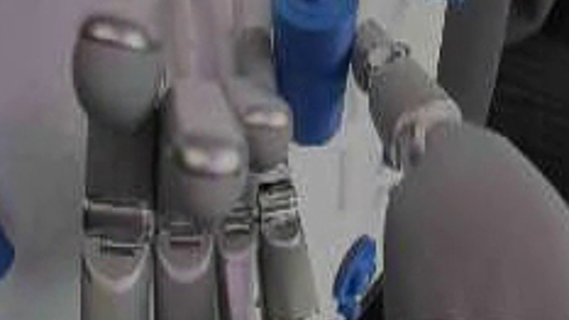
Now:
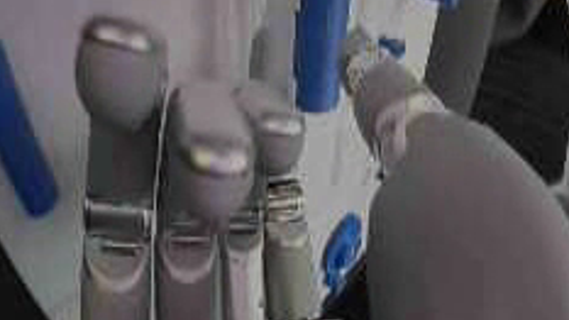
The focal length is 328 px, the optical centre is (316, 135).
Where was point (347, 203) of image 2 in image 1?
[358, 227]
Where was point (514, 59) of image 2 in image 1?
[530, 58]
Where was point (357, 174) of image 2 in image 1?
[367, 196]
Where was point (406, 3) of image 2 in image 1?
[408, 3]
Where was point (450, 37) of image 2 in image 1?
[462, 40]
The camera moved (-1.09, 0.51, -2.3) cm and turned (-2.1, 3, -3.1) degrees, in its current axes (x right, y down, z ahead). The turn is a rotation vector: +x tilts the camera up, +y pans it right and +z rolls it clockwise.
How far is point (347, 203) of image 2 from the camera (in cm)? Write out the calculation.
In image 1: (358, 227)
Lens distortion: too large to triangulate
Depth ~ 32.1 cm
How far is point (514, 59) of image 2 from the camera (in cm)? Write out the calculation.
In image 1: (530, 58)
Lens distortion: too large to triangulate
Depth ~ 206.5 cm
